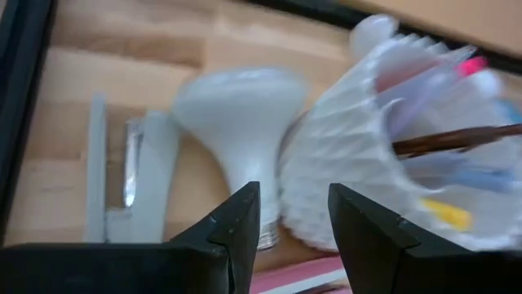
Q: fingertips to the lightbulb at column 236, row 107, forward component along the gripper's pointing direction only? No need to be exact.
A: about 8 centimeters
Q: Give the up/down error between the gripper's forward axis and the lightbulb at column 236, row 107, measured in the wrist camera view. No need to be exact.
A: up by 2 centimeters
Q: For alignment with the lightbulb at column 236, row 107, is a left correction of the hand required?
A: yes
